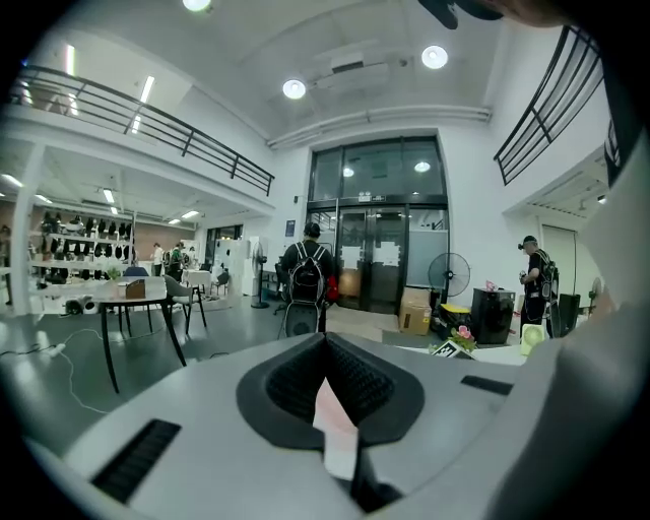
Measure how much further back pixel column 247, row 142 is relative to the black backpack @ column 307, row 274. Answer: 2.32 m.
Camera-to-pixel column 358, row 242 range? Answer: 4.05 m.
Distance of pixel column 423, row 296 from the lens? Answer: 2.90 m.
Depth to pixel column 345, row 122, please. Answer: 3.61 m.
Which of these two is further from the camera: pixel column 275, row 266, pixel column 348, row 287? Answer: Pixel column 348, row 287.
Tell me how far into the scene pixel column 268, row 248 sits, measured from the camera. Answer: 4.91 m.
